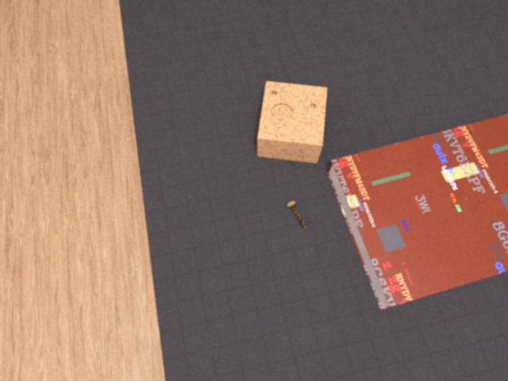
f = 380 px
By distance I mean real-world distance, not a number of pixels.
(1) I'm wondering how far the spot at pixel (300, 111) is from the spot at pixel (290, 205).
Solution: about 10.0 cm
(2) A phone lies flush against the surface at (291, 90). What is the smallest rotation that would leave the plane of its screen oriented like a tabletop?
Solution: about 0 degrees
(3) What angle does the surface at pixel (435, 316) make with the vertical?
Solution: about 90 degrees
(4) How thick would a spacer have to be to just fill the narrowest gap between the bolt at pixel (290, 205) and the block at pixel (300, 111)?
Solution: about 5.0 cm
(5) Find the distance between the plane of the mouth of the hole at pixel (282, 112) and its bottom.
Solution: about 0.4 cm
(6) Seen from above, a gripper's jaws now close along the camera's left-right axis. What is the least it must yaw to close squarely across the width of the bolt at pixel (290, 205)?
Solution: about 25 degrees
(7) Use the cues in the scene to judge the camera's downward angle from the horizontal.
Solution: about 68 degrees
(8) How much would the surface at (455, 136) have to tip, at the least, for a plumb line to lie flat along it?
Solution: about 90 degrees
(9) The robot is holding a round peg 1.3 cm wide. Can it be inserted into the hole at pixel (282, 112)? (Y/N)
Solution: Y
